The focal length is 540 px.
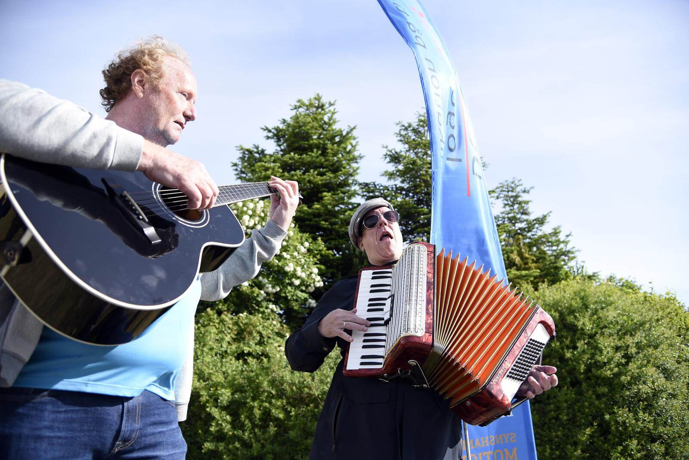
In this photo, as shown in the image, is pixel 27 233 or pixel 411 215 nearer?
pixel 27 233

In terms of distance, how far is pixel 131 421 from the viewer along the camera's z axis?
1484 millimetres

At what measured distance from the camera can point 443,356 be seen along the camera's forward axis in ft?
7.50

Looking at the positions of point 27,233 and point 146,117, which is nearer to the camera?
point 27,233

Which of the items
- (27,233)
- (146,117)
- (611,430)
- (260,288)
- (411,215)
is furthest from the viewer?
(411,215)

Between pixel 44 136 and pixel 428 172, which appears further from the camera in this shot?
pixel 428 172

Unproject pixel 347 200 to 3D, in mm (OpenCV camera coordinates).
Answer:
(84, -753, 13953)

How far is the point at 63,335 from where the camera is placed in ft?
4.42

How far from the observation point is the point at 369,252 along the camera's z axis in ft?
9.60

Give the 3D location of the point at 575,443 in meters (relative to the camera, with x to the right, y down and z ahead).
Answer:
(1.77, 1.64, 4.12)

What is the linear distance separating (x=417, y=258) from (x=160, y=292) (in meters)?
1.43

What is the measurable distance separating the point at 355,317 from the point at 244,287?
6.59m

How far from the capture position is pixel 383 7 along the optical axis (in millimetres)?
4168

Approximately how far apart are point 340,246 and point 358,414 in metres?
10.6

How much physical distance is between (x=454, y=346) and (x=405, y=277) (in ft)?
1.26

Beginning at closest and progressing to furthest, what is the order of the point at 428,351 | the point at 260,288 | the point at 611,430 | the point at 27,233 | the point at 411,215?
1. the point at 27,233
2. the point at 428,351
3. the point at 611,430
4. the point at 260,288
5. the point at 411,215

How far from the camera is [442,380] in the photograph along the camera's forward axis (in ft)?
7.81

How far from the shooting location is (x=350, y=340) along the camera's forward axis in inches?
95.0

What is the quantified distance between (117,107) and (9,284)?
824 millimetres

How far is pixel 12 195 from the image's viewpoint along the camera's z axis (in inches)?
48.0

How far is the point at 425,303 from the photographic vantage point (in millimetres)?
2357

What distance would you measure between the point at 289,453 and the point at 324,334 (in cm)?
239

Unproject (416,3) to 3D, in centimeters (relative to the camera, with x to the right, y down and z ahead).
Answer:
(63, -198, 470)
